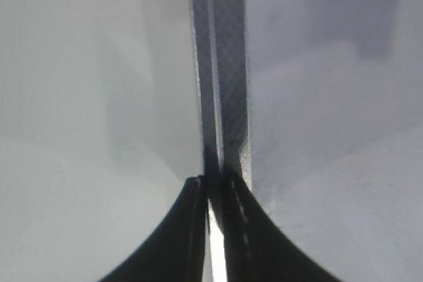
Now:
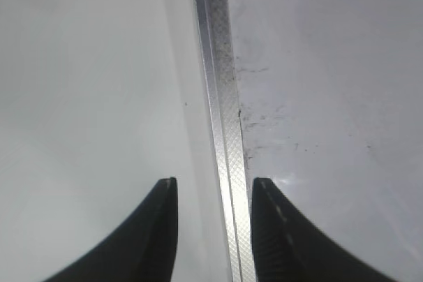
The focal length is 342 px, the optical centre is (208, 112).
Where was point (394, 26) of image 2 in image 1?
out of view
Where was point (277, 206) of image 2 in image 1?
on the gripper
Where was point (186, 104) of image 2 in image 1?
hidden
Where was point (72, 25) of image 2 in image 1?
[14, 147]
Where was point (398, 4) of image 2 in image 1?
out of view
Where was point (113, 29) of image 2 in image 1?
[75, 155]
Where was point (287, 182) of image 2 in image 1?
out of view
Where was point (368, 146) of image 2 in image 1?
out of view
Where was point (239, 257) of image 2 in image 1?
out of view
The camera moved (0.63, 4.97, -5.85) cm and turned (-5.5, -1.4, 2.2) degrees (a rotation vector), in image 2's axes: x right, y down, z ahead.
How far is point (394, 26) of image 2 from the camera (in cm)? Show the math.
In image 1: out of view, so can't triangulate
Depth ≈ 18.5 cm
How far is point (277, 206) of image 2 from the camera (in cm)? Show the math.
In image 1: it moves with the camera, so can't triangulate
Depth ≈ 9.4 cm
